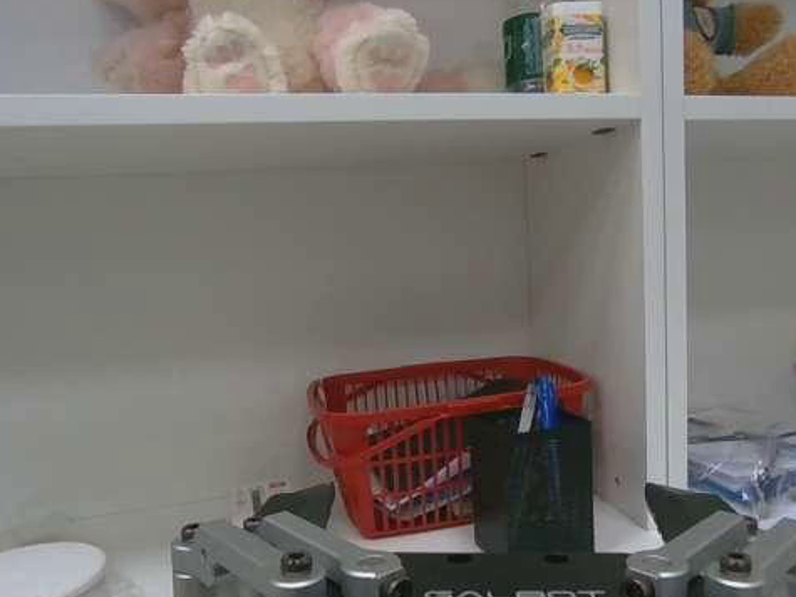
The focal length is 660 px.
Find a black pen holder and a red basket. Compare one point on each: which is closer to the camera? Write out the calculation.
Black pen holder: pixel (532, 478), depth ≈ 47.2 cm
Red basket: pixel (391, 425), depth ≈ 52.5 cm
Comparison: 47.2 < 52.5
Answer: black pen holder
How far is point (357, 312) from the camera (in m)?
0.684
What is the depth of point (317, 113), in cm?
42.4
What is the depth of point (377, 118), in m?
0.435
